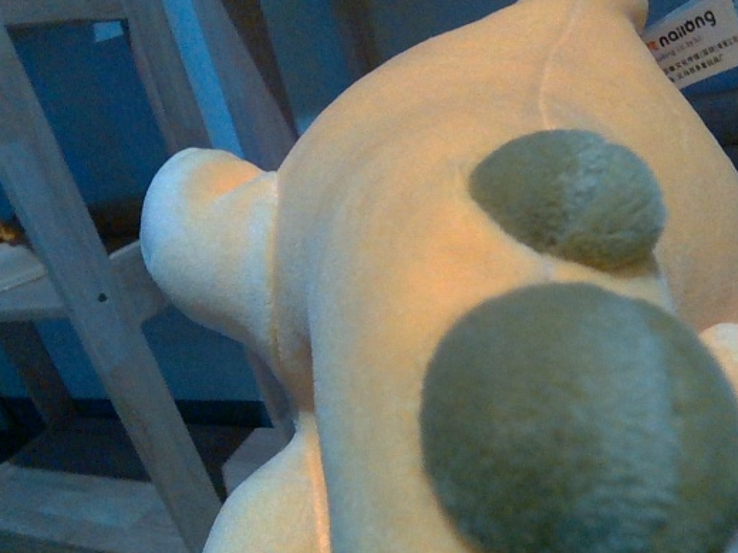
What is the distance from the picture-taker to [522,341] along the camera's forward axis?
0.053m

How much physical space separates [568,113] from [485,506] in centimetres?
7.9

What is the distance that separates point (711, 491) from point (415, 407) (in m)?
0.028

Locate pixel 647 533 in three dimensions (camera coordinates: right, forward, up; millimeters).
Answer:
(23, 44, -21)

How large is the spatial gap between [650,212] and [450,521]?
0.039 m

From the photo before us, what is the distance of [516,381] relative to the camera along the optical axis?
51 mm

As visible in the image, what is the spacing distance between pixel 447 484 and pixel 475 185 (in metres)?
0.036

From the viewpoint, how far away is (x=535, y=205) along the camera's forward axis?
6.2cm

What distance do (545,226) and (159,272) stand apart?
0.103m

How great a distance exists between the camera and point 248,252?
0.401ft

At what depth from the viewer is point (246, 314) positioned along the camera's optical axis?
0.121 m

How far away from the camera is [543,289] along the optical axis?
2.27 inches

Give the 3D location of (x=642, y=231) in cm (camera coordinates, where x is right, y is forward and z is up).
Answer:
(3.0, 6.0, 0.5)

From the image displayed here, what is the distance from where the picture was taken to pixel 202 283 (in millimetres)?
128

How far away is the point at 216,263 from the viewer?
0.126 m

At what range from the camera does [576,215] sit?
2.33 inches

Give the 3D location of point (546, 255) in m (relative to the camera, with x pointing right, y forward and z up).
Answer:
(0.020, 0.062, 0.002)
